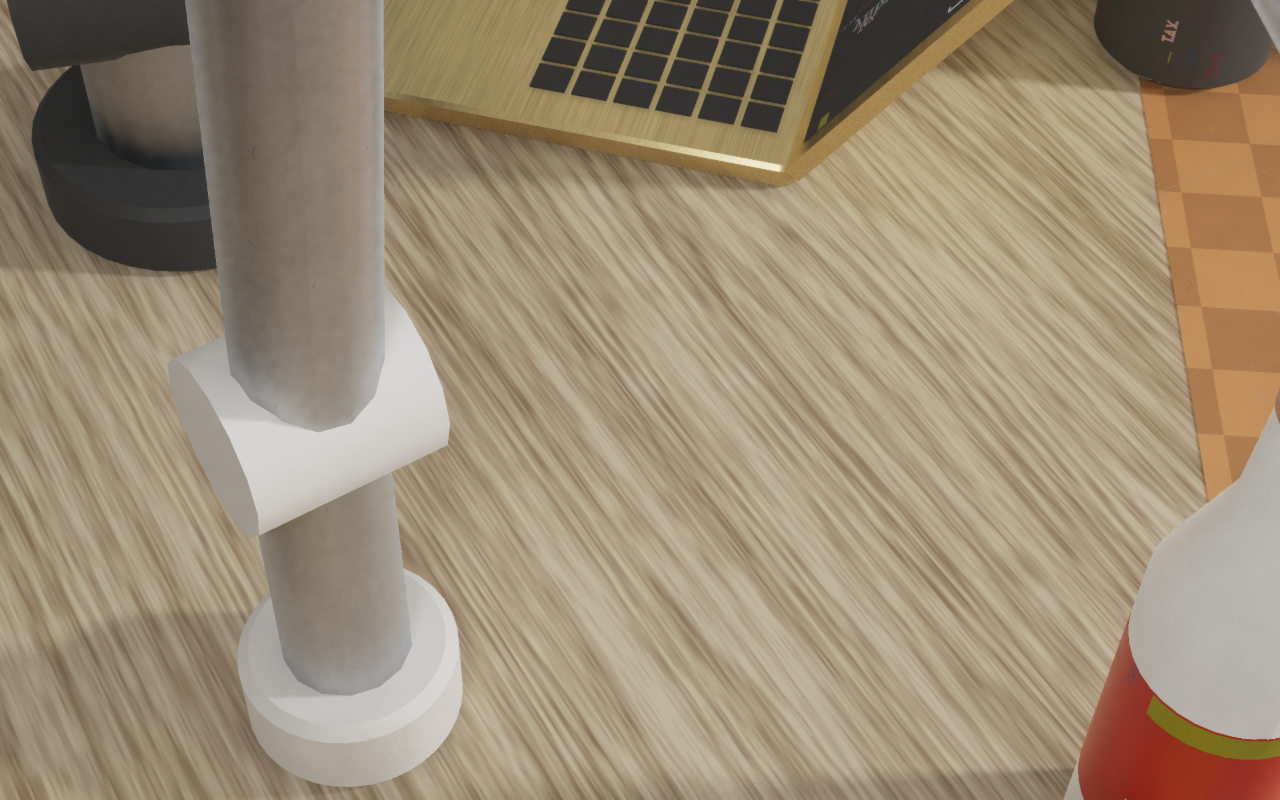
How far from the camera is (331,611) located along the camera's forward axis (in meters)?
0.593

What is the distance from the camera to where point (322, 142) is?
1.424ft

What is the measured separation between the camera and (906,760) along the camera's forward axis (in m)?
0.657

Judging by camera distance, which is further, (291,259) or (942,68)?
(942,68)

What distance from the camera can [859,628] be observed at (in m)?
0.692

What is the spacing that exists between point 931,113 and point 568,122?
0.535 feet

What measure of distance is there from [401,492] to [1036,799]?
252 mm

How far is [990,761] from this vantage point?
65.7cm

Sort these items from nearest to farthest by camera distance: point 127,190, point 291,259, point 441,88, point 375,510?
point 291,259
point 375,510
point 127,190
point 441,88

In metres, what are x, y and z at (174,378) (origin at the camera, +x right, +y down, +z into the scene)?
(-0.129, -0.006, 0.547)

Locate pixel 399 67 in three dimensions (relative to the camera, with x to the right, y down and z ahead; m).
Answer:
(-0.106, -0.147, 0.870)

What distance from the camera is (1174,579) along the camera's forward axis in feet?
1.716

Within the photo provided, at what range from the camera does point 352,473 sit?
1.772 ft

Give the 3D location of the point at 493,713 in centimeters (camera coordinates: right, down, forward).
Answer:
(-5.0, 10.6, 66.6)

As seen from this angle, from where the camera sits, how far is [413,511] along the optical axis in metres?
0.722

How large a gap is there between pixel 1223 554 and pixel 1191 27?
414mm

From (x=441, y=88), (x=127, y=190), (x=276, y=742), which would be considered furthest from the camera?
(x=441, y=88)

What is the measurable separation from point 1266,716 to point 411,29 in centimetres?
51.9

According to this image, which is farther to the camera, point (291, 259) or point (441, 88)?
point (441, 88)

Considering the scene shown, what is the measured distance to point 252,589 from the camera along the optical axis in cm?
69.8

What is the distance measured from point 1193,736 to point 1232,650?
3.8 cm

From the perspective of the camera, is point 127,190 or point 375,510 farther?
point 127,190

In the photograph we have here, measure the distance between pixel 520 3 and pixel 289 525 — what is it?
1.330ft
